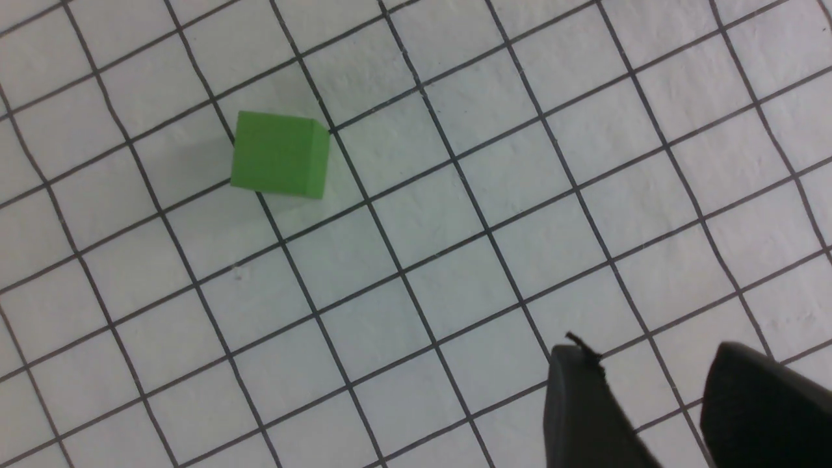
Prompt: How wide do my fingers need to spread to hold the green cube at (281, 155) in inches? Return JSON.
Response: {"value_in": 1.8}

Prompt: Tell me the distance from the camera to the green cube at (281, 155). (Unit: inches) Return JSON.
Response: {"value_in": 10.3}

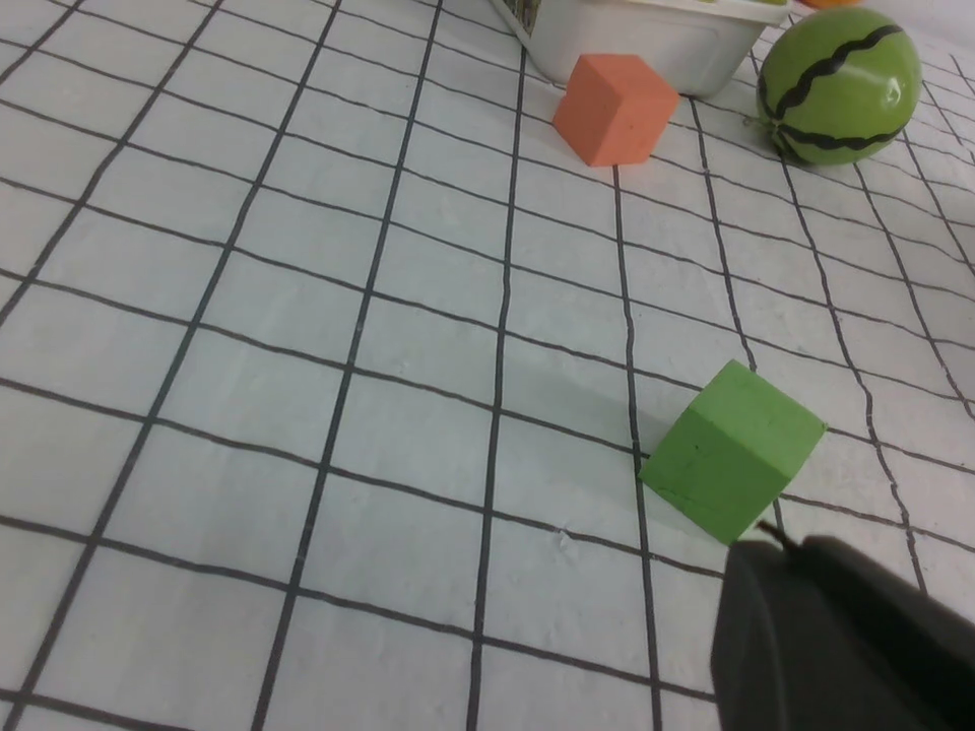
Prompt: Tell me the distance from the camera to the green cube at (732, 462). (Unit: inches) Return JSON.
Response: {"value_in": 10.5}

